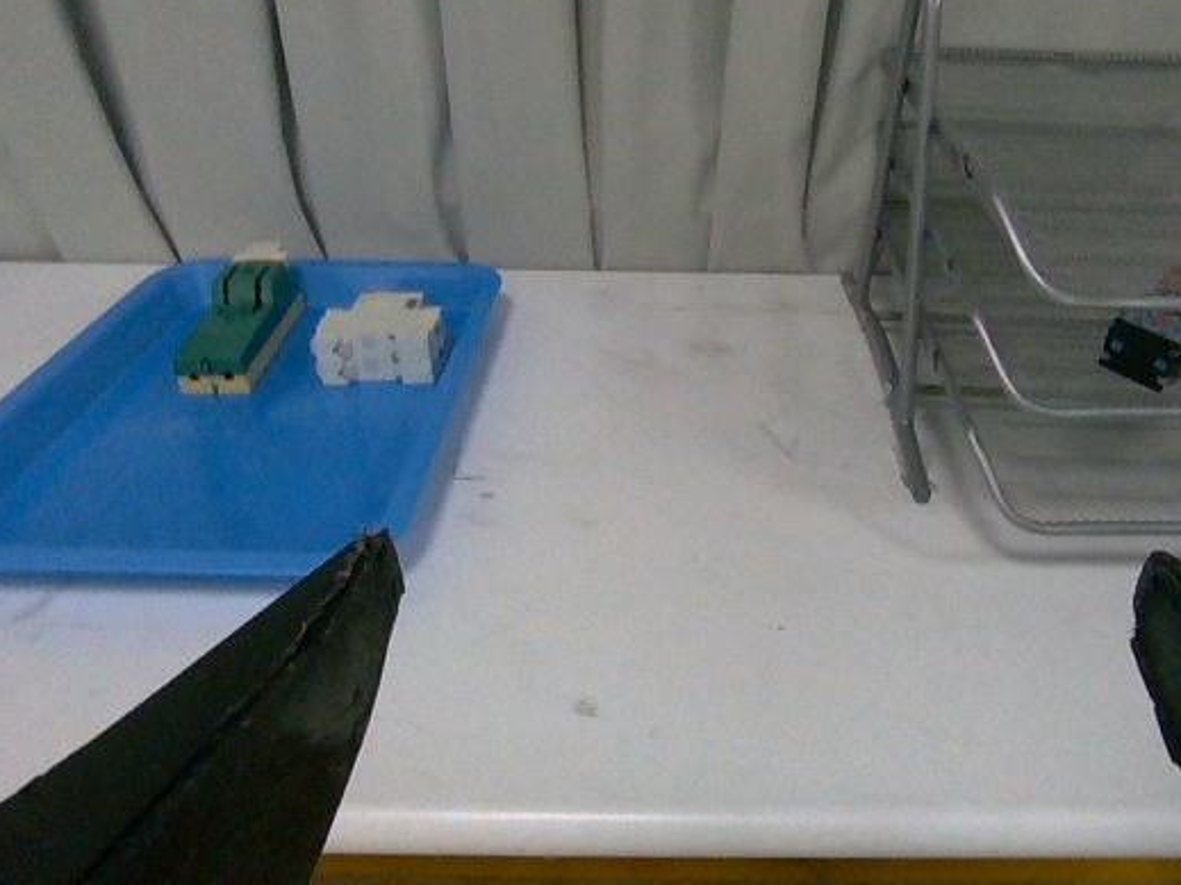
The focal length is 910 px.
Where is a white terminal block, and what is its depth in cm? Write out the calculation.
Location: (385, 337)
Edge pixels: (312, 337), (442, 337)
Size in pixels = 442 − 312 = 130 px
Real size ≈ 8.4 cm
Depth = focal length × real size ÷ size in pixels = 910 × 8.4 ÷ 130 = 58.8 cm
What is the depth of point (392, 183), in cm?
70.3
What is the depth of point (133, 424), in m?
0.560
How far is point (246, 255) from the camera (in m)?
0.691
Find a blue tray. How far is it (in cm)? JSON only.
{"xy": [103, 474], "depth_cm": 52.0}
